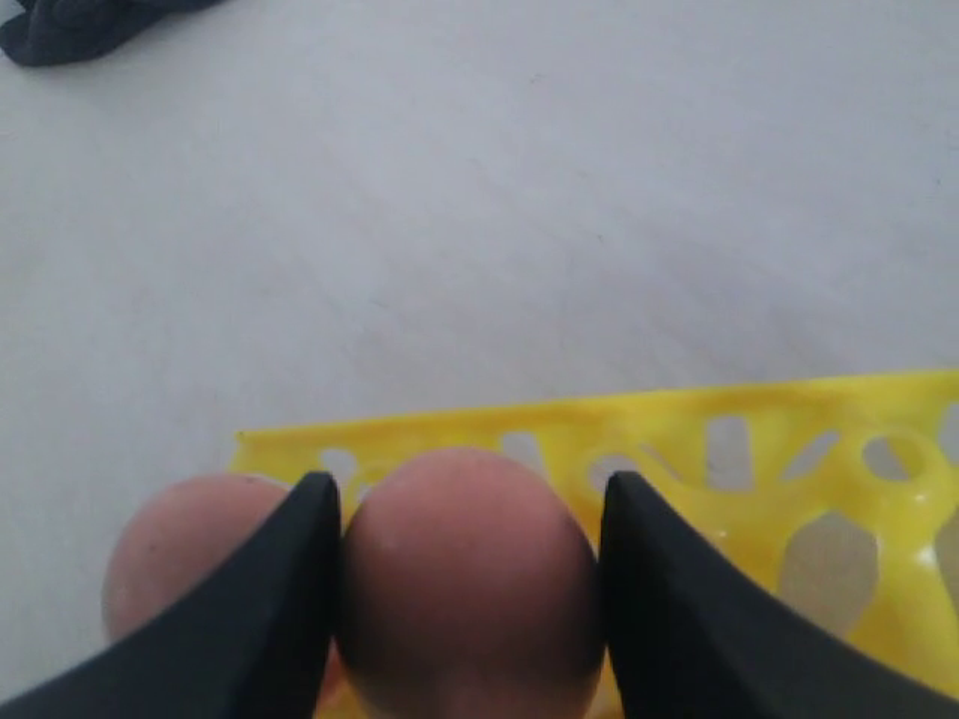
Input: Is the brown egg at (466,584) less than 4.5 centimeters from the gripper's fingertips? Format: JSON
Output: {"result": true}
